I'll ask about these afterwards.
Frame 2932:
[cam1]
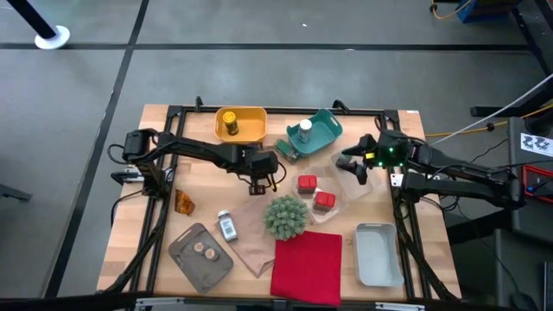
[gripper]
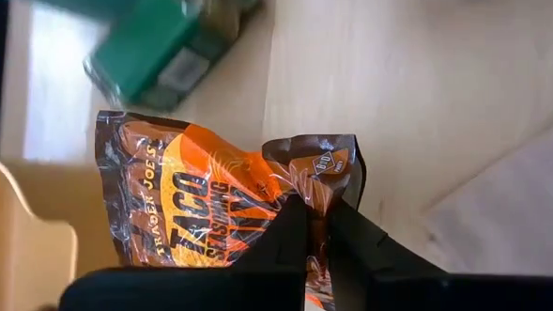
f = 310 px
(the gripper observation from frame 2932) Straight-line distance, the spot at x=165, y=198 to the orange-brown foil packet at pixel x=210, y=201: 0.02m.
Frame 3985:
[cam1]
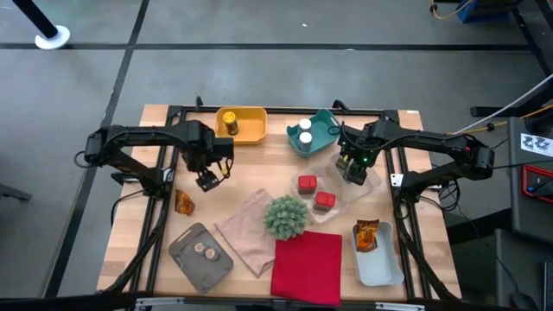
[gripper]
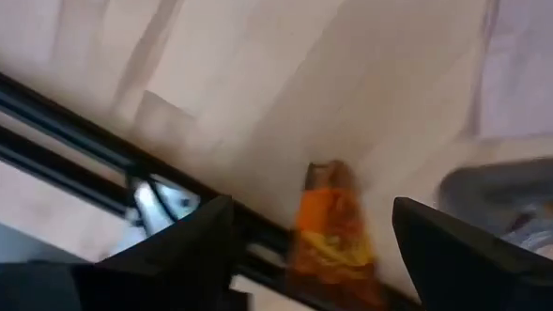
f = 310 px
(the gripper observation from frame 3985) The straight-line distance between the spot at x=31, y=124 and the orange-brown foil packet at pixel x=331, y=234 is 0.27m.
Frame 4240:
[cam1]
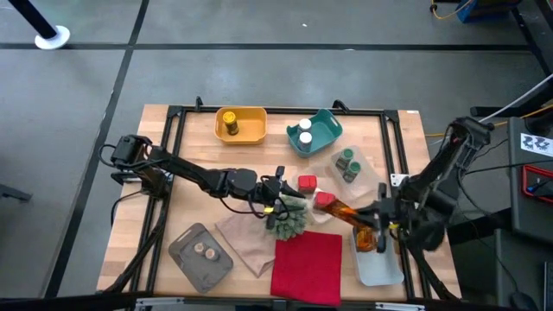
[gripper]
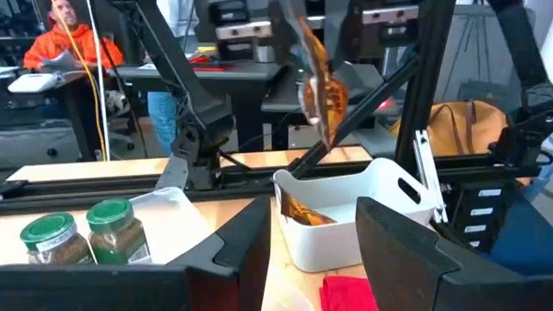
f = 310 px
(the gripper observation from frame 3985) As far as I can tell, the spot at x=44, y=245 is 0.35m from the camera.
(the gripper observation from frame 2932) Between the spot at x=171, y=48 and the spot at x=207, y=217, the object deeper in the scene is the spot at x=171, y=48.
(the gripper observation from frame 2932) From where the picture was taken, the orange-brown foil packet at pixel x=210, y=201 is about 0.12m away.
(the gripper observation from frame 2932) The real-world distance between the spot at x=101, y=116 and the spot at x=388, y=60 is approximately 0.15m.
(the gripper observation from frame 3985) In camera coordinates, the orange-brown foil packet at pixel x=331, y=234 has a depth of 0.22m.
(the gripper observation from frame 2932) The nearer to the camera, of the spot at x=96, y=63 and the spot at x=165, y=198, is the spot at x=165, y=198.
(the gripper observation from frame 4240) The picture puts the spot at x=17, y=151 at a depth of 2.49m.
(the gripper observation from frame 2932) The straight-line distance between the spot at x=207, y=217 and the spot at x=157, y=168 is 0.03m.
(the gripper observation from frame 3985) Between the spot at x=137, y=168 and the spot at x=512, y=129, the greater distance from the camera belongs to the spot at x=137, y=168.
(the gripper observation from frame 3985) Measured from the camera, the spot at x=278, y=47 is 0.23m away.
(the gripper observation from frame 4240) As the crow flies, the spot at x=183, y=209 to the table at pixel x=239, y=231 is 0.38m.
